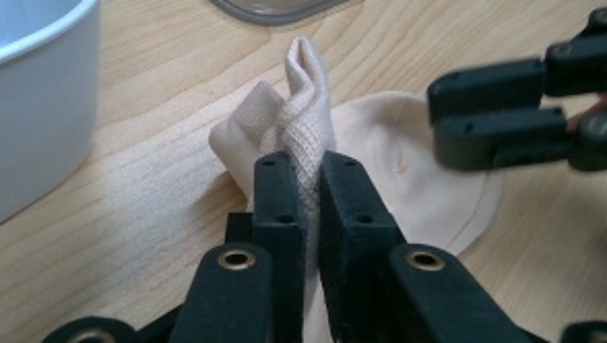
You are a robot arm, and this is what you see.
Tell me if the point at x=525, y=294 is nearer to the camera than 4 inches.
No
Which is farther away in this picture, the cream sock at pixel x=308, y=112 or the point at x=281, y=52?
The point at x=281, y=52
i need the depth for the point at x=475, y=112
[inches]
About 6.7 inches
Between the point at x=281, y=52 and the point at x=494, y=87, how far is it? [inches]
About 4.4 inches
